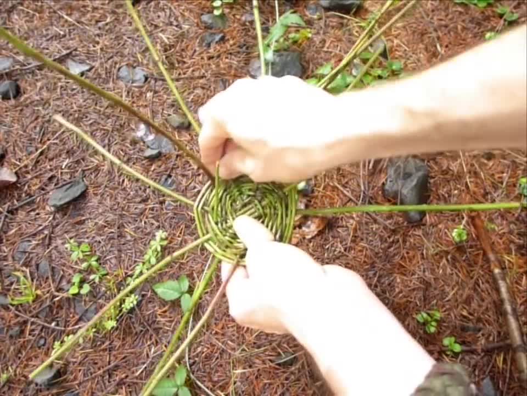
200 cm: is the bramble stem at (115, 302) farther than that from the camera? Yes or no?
no
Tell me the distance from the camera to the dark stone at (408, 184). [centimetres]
90.7 cm
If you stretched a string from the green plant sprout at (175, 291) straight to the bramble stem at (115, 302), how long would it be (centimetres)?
12.9 cm
